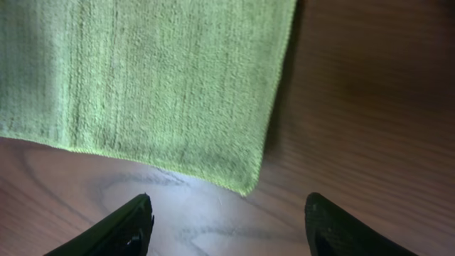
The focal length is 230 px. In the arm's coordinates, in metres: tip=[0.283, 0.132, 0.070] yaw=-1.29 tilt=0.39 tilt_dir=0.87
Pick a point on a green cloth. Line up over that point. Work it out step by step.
Green cloth: pixel (139, 78)
Going straight down, the gripper lands at: (249, 163)
Error right in the image ≈ -0.090 m
Error up in the image ≈ 0.063 m
Image right, in the arm's axes = (cos(yaw), sin(yaw)) = (cos(-1.29), sin(-1.29)) = (0.277, -0.961)
Image up, in the arm's axes = (-sin(yaw), cos(yaw)) = (0.961, 0.277)
Move = error right × image right + error up × image up = -0.090 × (0.277, -0.961) + 0.063 × (0.961, 0.277) = (0.036, 0.104) m
Goal = tip + move = (0.283, 0.132) + (0.036, 0.104) = (0.319, 0.236) m
Length of the move = √(0.036² + 0.104²) = 0.110 m
Lined up to begin with (within 0.02 m)? 0.110 ≥ 0.02, so no
